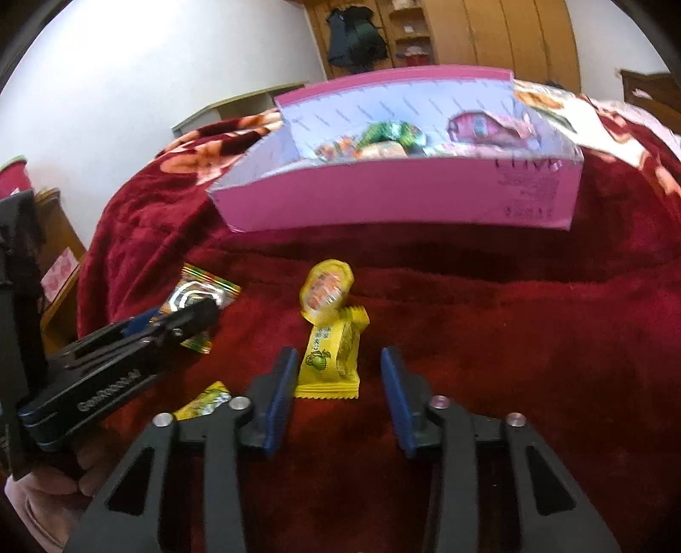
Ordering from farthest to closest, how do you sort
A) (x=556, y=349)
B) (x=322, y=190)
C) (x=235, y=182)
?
(x=235, y=182), (x=322, y=190), (x=556, y=349)

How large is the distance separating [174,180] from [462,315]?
1.402 feet

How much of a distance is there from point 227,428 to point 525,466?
84mm

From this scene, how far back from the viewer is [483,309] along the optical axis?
0.379 ft

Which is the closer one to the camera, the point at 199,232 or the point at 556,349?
the point at 556,349

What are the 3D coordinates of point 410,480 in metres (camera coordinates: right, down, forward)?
(0.024, 0.069, 0.066)

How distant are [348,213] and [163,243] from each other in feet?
0.606

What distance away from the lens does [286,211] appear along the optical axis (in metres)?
0.185

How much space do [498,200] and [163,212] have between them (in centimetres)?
33.5

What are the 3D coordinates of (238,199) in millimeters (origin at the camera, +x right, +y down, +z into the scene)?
(-80, -61, 189)

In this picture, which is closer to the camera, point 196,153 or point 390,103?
point 390,103

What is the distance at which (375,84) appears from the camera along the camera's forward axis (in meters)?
0.225

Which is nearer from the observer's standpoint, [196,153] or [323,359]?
[323,359]

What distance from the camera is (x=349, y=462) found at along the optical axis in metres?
0.077

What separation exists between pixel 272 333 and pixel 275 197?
0.312 ft

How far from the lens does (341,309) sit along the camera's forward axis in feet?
0.424

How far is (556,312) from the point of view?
0.313 feet

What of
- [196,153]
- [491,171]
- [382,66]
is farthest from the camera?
[382,66]

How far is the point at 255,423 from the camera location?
0.222 ft

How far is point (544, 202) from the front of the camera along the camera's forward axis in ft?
0.389

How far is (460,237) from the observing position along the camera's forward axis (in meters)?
0.147

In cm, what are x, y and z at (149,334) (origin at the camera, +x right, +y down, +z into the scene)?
(-9.4, 2.8, 10.2)

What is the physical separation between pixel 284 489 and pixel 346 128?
0.330 meters
